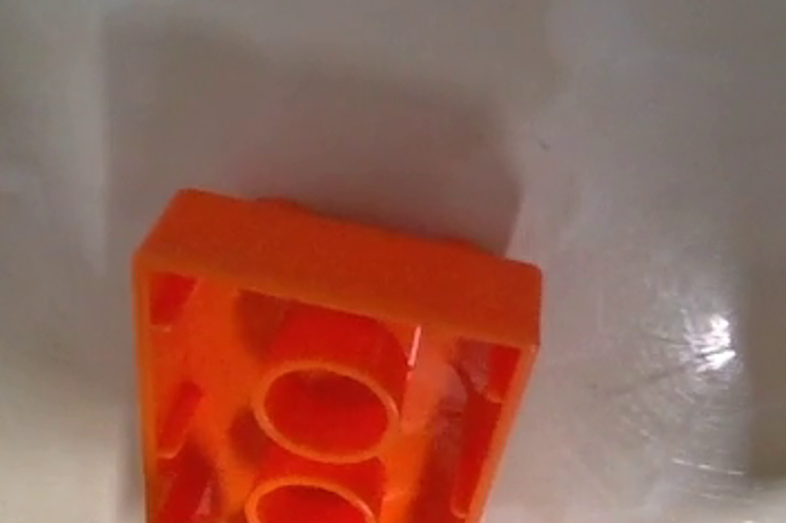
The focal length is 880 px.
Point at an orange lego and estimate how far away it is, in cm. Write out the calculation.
Location: (315, 435)
Opposite edges: (143, 413), (486, 493)
Size in the image = √((486 - 143)² + (493 - 413)²) = 352 px
True size ≈ 3.2 cm
Depth = focal length · true size / size in the image = 880 · 3.2 / 352 = 8.0 cm
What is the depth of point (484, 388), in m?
0.080
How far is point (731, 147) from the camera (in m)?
0.073
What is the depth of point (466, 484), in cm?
8.3
